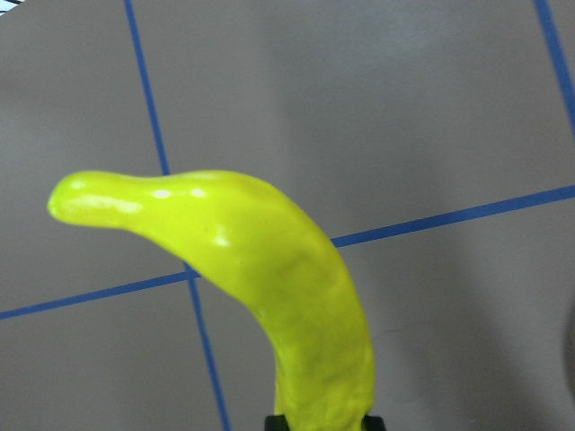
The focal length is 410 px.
| banana pixel | column 296, row 279 |
| point column 327, row 61 distance to camera | 41.0 centimeters |
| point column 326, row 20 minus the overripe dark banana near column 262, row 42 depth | not in frame |
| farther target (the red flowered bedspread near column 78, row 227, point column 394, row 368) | not in this picture |
